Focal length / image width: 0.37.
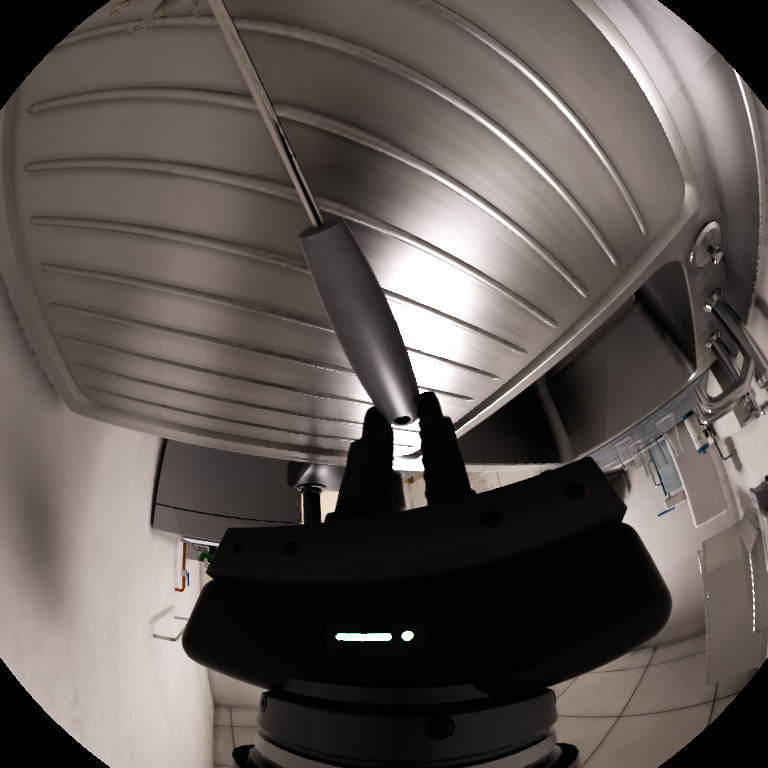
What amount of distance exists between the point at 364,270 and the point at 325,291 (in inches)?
0.55

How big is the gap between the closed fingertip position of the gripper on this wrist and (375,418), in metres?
0.02

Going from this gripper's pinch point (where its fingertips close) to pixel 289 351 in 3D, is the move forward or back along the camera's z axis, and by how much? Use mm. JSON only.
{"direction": "forward", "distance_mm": 77}

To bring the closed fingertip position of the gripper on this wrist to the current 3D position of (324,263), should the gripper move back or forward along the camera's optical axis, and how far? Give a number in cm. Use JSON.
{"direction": "back", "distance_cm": 7.6}

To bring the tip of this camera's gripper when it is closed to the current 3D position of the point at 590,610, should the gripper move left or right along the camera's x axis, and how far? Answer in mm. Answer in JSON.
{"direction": "right", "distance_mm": 23}

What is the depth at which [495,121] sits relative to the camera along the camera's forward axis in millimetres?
99

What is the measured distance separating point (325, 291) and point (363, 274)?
0.52 inches

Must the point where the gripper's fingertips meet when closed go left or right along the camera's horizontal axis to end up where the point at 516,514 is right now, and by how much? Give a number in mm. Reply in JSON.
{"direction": "right", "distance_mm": 18}

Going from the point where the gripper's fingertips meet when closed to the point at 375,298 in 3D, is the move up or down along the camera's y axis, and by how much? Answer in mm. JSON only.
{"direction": "up", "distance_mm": 44}

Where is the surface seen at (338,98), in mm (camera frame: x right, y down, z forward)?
(-22, -140, 88)

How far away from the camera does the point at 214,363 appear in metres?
0.23

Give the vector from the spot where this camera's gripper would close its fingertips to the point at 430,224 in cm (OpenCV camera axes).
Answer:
(1.8, -11.5, 0.2)

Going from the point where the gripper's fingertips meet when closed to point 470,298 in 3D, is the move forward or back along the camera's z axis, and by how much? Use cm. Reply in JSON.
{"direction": "forward", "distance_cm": 5.4}

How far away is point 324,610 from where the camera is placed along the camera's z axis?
44 mm

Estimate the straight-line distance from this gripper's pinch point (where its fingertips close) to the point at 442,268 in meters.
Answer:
0.10

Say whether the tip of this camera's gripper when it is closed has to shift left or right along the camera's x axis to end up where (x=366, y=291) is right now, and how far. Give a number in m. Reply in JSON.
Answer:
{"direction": "left", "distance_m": 0.017}

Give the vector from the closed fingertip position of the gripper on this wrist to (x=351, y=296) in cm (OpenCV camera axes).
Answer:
(-2.1, -4.4, -6.8)

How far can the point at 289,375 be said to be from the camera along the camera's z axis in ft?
0.84

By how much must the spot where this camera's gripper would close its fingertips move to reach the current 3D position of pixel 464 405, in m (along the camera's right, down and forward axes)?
(0.088, 0.010, 0.188)

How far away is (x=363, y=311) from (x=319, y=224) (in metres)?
0.03
